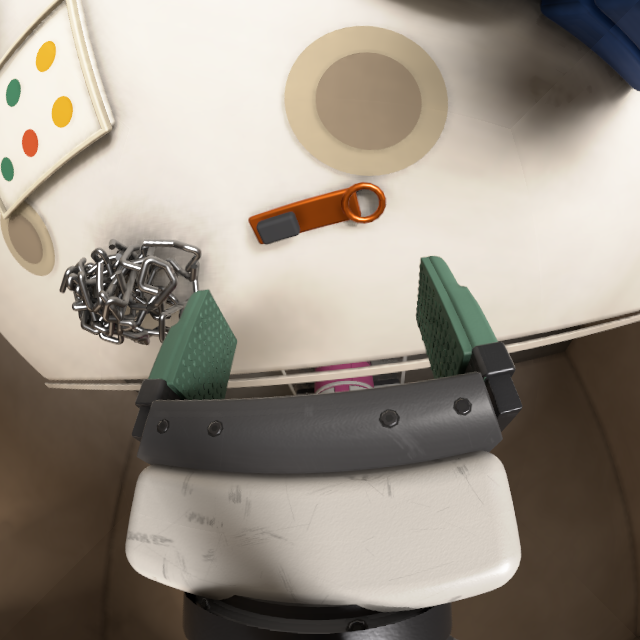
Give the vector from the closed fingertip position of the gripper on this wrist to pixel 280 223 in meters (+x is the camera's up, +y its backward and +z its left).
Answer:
(0.062, -0.063, 0.027)

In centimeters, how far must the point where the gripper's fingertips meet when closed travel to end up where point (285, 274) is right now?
12.5

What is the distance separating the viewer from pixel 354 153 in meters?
0.170

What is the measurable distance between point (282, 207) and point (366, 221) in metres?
0.063

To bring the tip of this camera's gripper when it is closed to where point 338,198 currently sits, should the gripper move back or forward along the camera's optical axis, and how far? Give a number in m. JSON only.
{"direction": "forward", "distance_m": 0.060}

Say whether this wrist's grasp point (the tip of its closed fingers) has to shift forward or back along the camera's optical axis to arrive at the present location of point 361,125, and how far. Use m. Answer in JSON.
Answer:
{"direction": "forward", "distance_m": 0.022}

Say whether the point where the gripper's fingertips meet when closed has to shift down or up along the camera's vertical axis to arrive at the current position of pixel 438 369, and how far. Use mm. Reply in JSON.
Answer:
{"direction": "down", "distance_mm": 27}

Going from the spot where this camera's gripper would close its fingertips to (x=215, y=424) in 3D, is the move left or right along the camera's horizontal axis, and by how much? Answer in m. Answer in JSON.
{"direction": "left", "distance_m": 0.025}

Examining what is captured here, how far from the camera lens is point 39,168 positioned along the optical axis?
0.136m

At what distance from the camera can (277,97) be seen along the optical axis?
0.466 feet

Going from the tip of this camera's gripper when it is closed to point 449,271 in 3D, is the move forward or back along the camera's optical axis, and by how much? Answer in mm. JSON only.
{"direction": "back", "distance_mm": 29}

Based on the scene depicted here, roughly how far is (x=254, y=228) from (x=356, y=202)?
80 mm

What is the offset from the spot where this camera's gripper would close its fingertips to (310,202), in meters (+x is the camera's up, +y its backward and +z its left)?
(0.078, -0.062, 0.006)

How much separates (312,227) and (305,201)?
0.072 ft

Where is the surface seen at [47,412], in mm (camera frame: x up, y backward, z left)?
(-540, -1030, 1589)

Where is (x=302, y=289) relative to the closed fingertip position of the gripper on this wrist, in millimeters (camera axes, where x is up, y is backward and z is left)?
(21, -129, 15)

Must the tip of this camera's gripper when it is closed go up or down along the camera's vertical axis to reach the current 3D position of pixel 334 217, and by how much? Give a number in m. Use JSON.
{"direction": "up", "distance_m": 0.069}

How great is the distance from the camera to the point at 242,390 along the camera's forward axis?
70.40 inches

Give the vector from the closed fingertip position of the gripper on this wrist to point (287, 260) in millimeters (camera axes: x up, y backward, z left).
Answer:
(43, -106, 26)

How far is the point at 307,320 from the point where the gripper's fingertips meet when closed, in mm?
159
